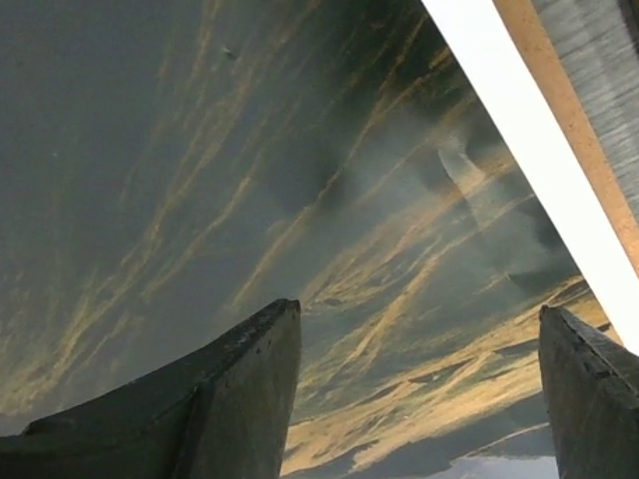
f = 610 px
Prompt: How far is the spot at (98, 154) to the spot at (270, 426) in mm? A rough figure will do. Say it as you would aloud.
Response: Eighty-five millimetres

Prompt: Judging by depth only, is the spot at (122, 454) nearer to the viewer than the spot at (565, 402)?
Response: Yep

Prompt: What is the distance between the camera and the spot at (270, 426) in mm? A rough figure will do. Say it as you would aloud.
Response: One hundred twenty-five millimetres

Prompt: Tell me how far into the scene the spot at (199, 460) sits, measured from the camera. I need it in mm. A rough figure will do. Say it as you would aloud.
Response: Eighty-seven millimetres

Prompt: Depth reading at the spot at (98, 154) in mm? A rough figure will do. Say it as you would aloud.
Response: One hundred sixty-five millimetres

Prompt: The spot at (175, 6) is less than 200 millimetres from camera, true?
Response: Yep

